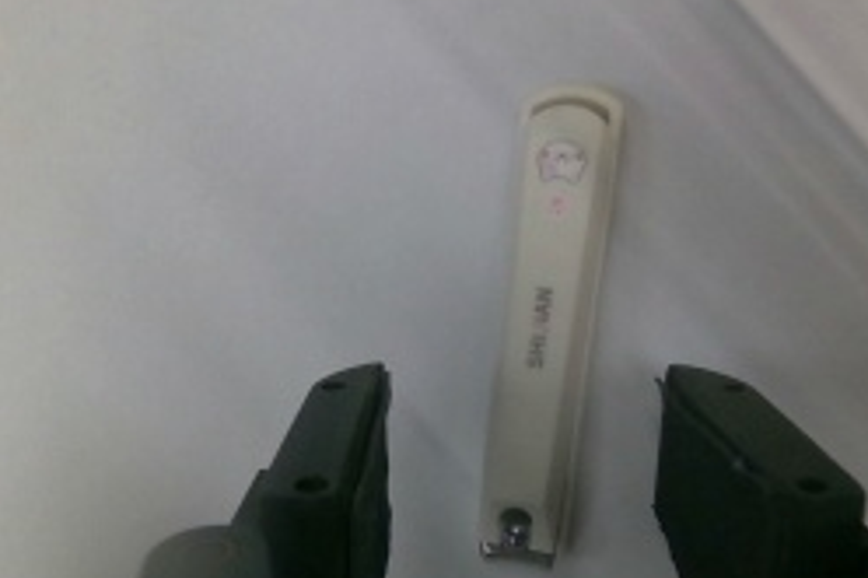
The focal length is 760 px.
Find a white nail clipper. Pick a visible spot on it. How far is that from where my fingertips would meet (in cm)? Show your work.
Where the fingertips would meet: pixel (517, 422), depth ≈ 11.2 cm
White nail clipper: pixel (575, 117), depth ≈ 11.7 cm
Ahead = object depth - fingertip depth = 11.7 - 11.2 = 0.5 cm
Right of the fingertips ≈ 0.9 cm
Down from the fingertips ≈ -4.7 cm
Straight-line distance = √(ahead² + right² + down²) = √(0.5² + 0.9² + (-4.7)²) = 4.8 cm
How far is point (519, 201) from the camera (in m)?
0.12
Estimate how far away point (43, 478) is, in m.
0.14
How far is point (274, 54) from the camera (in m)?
0.13
